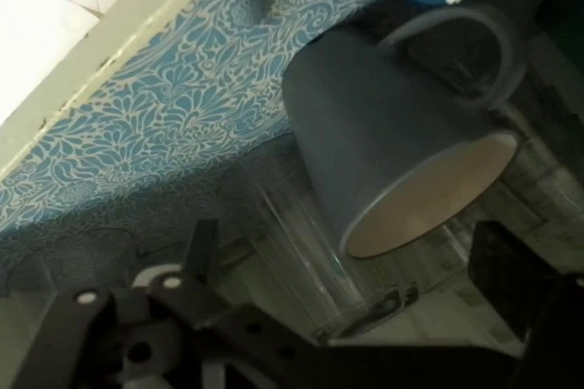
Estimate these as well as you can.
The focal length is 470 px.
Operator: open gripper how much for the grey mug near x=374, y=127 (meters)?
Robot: 0.101 meters.
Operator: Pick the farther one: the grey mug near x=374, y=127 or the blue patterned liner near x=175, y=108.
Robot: The blue patterned liner.
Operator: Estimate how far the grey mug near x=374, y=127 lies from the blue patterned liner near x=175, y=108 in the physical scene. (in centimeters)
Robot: 10.1 centimeters.
